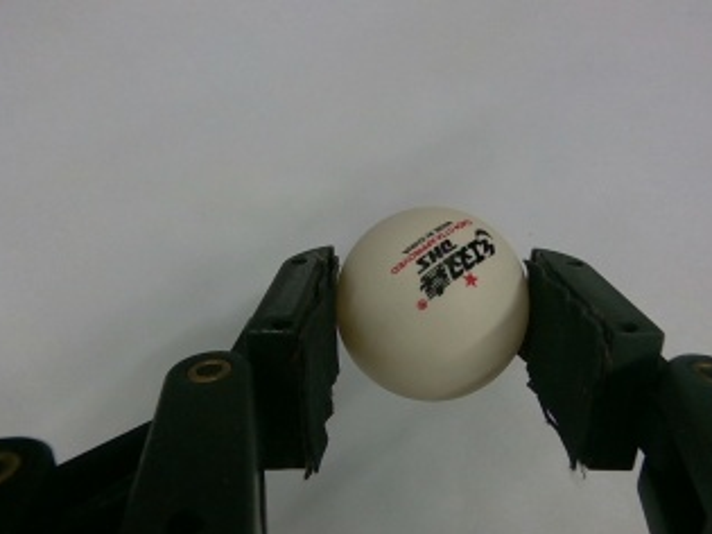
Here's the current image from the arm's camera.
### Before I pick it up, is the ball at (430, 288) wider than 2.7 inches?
no

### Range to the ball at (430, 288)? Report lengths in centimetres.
Estimated at 7.9 centimetres.

